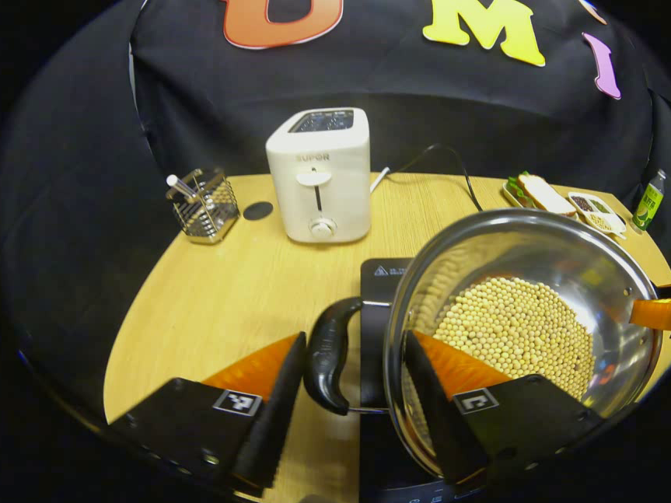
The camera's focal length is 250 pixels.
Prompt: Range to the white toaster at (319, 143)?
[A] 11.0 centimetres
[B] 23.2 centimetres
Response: [B] 23.2 centimetres

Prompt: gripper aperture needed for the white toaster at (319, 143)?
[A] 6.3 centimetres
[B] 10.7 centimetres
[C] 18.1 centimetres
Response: [B] 10.7 centimetres

